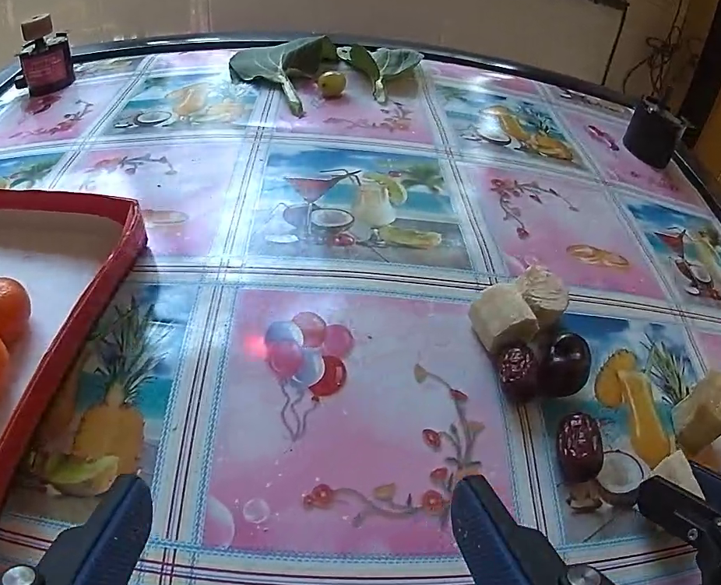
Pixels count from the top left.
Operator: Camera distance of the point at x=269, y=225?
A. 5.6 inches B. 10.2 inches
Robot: B
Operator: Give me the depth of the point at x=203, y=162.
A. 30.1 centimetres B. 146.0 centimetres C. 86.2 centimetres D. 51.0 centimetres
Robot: A
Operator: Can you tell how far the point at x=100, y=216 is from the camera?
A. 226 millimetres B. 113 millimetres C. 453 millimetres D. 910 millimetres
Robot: A
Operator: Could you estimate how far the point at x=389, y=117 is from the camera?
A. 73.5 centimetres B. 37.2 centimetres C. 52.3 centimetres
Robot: B
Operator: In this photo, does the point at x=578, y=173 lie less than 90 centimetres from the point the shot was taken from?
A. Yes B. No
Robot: A
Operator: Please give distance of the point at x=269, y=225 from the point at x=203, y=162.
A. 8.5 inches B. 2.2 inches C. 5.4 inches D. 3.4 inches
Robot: D
